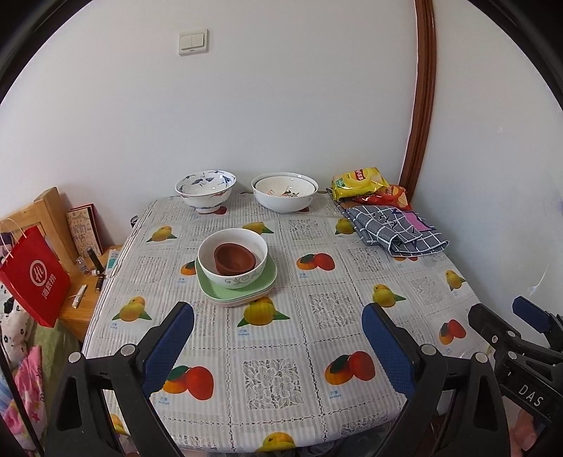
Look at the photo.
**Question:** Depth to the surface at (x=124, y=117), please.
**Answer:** roughly 47.8 centimeters

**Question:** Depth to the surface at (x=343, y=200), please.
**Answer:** roughly 67.8 centimeters

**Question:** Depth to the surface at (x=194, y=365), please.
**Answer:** roughly 27.1 centimeters

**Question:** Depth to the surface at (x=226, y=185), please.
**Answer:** roughly 64.6 centimeters

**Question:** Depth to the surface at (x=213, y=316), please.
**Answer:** roughly 34.5 centimeters

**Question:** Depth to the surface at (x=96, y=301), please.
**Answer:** roughly 49.9 centimeters

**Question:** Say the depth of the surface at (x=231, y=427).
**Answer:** roughly 20.3 centimeters

